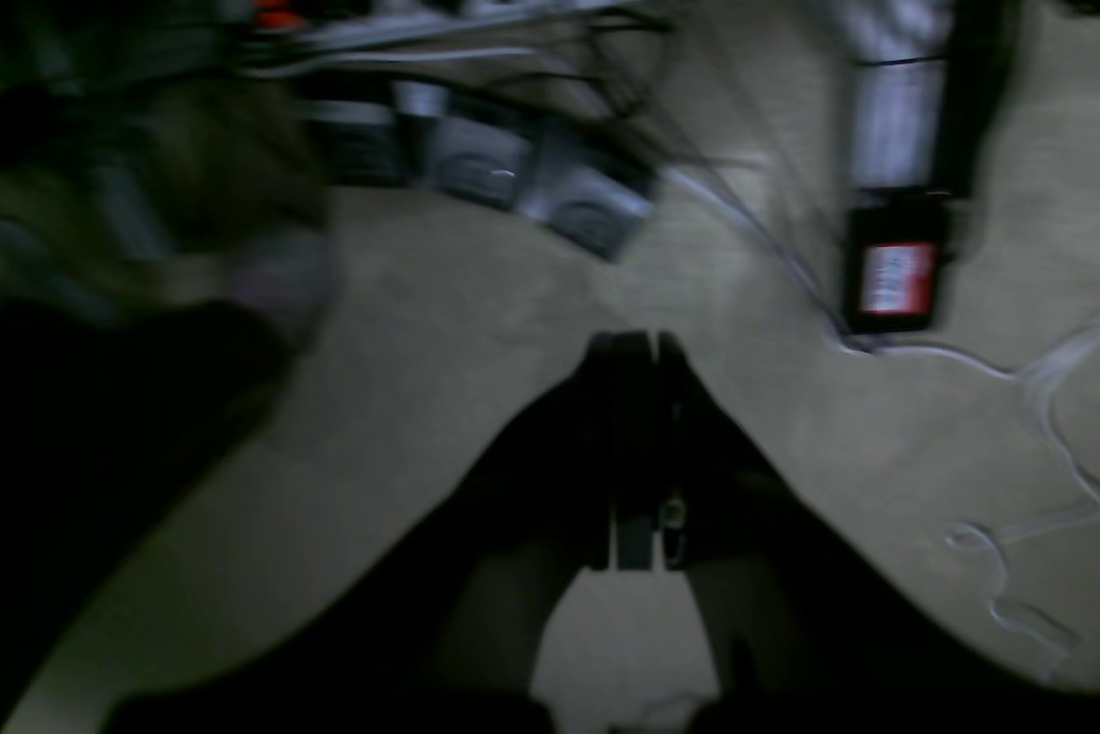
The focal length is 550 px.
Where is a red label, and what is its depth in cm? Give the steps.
Pixel: (898, 263)
Edges: (895, 314), (899, 244)
Apparent size = sqrt((899 - 895)^2 + (314 - 244)^2) = 70 px
Real size: about 7.1 cm
Depth = focal length * real size / apparent size = 550 * 7.1 / 70 = 55.8 cm
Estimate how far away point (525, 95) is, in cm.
56.2
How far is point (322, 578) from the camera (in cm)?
107.4
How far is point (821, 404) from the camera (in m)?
0.753
